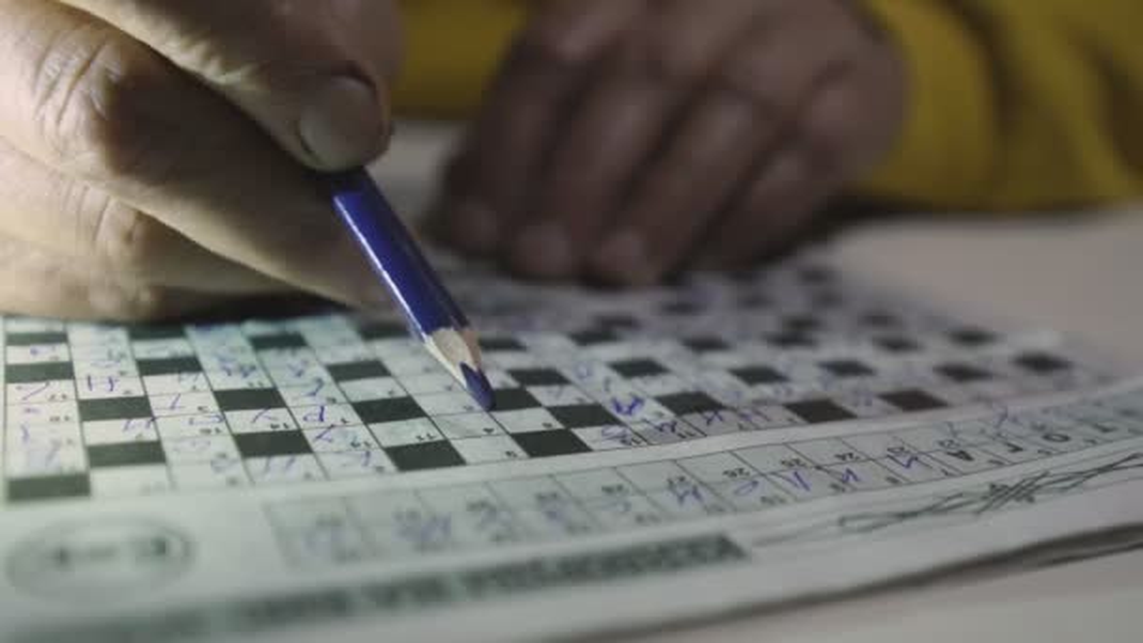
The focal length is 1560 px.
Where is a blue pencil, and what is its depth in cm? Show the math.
Location: (410, 281)
Opposite edges: (341, 173), (491, 408)
Size in pixels = √((491 − 341)² + (408 − 173)²) = 279 px
Physical size ≈ 4.0 cm
Depth = focal length × physical size / size in pixels = 1560 × 4.0 / 279 = 22.4 cm
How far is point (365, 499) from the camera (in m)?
0.192
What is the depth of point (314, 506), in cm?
18.9
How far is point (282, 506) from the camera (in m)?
0.188
